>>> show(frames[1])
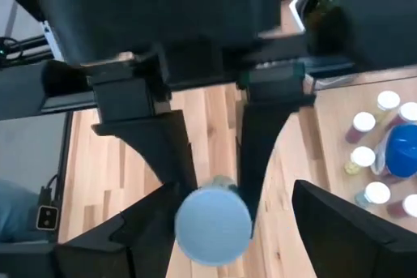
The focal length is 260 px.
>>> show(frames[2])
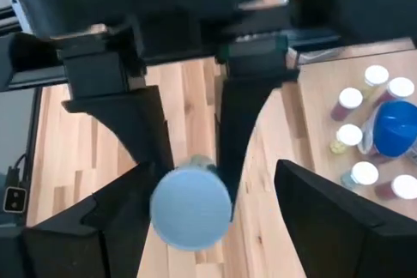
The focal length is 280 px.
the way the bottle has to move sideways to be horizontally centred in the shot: left.
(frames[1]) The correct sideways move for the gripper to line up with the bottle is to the right.
